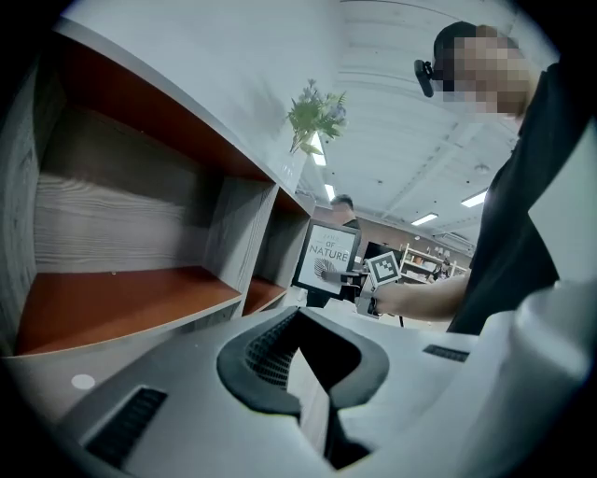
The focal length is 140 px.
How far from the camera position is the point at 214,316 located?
249mm

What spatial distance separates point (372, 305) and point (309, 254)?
222 millimetres

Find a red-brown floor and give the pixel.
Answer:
(131, 301)

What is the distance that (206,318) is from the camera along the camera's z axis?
0.842 ft

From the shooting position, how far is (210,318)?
252mm

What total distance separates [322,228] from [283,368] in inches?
14.36

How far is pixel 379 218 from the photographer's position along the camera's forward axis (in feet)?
13.54

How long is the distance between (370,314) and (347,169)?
121.81 inches

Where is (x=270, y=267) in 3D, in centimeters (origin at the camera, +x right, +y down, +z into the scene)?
(-10.2, 10.2, 49.9)

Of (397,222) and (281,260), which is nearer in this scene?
(281,260)

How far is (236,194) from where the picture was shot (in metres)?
0.25

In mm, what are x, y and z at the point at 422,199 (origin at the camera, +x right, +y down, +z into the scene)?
(2829, -915, 2556)

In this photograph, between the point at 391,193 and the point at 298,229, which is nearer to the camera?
the point at 298,229

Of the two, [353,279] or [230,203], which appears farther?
[353,279]

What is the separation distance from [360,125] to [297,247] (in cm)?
213.1

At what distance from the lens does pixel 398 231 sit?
155.73 inches

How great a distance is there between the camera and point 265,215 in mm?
226

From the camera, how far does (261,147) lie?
0.33 m
